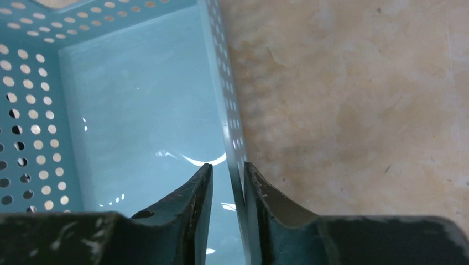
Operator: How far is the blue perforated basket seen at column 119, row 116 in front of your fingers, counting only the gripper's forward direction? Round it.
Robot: Close to 4 in.
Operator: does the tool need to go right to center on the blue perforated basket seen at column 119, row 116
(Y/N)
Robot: N
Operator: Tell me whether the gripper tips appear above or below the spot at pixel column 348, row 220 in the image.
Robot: In the image, the gripper tips are above the spot at pixel column 348, row 220.
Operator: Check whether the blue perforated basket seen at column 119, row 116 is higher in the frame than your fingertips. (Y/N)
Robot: Y.
